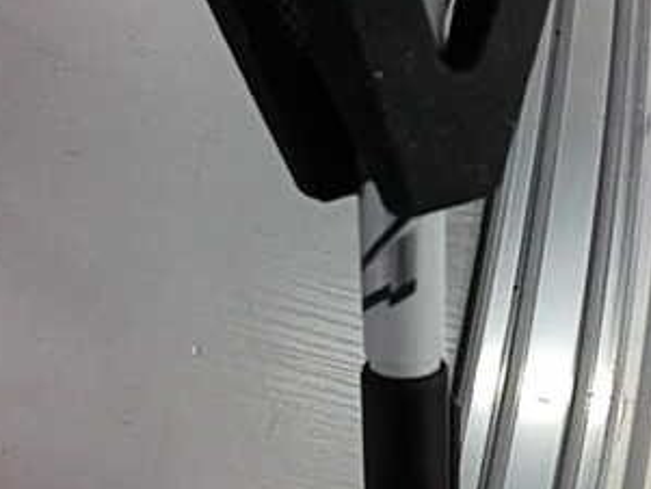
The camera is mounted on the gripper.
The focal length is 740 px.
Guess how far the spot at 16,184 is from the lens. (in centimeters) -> Approximately 25.1 centimeters.
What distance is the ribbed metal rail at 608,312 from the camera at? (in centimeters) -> It's roughly 27.4 centimeters from the lens.
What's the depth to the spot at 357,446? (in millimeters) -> It's roughly 258 millimeters from the lens.
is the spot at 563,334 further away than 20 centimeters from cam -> Yes.
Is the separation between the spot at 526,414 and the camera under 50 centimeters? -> Yes.
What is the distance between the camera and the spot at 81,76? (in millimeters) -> Roughly 263 millimeters.
